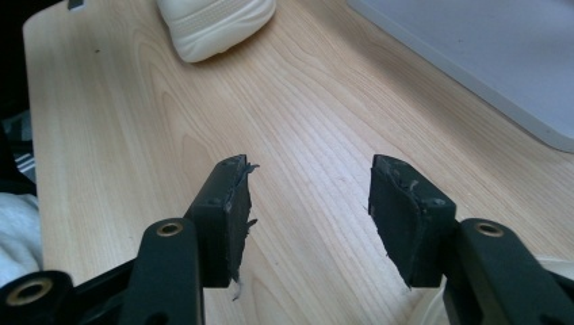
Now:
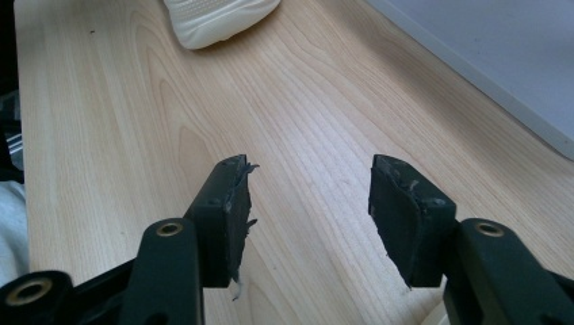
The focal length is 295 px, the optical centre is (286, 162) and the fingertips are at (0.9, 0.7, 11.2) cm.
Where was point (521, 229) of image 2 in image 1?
[510, 215]
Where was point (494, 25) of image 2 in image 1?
[476, 26]
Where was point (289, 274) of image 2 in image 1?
[290, 268]
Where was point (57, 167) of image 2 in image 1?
[68, 178]
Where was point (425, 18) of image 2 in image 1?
[410, 22]
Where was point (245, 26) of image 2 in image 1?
[241, 38]
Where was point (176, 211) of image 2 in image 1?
[180, 214]
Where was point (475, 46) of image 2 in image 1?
[459, 47]
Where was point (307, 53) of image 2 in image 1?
[301, 61]
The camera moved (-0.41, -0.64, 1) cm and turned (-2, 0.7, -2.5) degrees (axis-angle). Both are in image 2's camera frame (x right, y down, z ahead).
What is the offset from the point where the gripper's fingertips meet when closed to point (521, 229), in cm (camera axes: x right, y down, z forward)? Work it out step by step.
In image 1: (510, 215)
Lens distortion: small
Without the rotation = (510, 215) rotated by (2, -0.7, 2.5) degrees = (501, 213)
Disparity in x = 501 - 521 = -20 px
Pixels from centre = 501 - 286 = 215 px
Depth = (focal length × move right - pixels from centre × move ahead) / disparity = (295 × (-0.41) - 215 × 1) / (-20) = (-120.95 - 215) / (-20) = -335.95 / (-20) = 16.8 cm
Right of the camera ≈ 13.6 cm
Down from the camera ≈ 3.9 cm
Offset = (right, down, depth) - fingertips = (13.6, 3.9, 16.8) - (0.9, 0.7, 11.2) = (12.7, 3.2, 5.6) cm
Would the fingertips close on that exact spot? no
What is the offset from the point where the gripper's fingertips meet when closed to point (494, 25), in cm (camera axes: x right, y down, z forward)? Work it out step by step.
In image 1: (476, 26)
Lens distortion: small
Without the rotation = (476, 26) rotated by (2, -0.7, 2.5) degrees = (480, 23)
Disparity in x = 480 - 494 = -14 px
Pixels from centre = 480 - 286 = 194 px
Depth = (focal length × move right - pixels from centre × move ahead) / disparity = (295 × (-0.41) - 194 × 1) / (-14) = (-120.95 - 194) / (-14) = -314.95 / (-14) = 22.5 cm
Right of the camera ≈ 16.1 cm
Down from the camera ≈ -10.6 cm
Offset = (right, down, depth) - fingertips = (16.1, -10.6, 22.5) - (0.9, 0.7, 11.2) = (15.2, -11.3, 11.3) cm
Would the fingertips close on that exact spot? no
